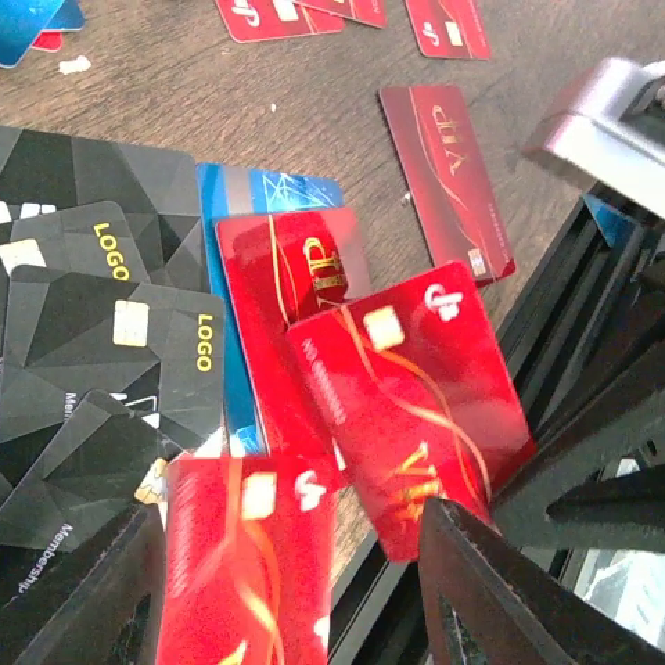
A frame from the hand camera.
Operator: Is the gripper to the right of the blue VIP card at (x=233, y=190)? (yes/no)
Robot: yes
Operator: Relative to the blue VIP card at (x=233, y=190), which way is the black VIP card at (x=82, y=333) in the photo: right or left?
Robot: left
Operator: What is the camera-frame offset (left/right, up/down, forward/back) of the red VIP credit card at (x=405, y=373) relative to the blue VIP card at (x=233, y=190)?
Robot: right by 5.0 centimeters; down by 5.4 centimeters; back by 0.1 centimeters
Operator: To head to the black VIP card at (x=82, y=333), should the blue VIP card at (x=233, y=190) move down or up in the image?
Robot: down
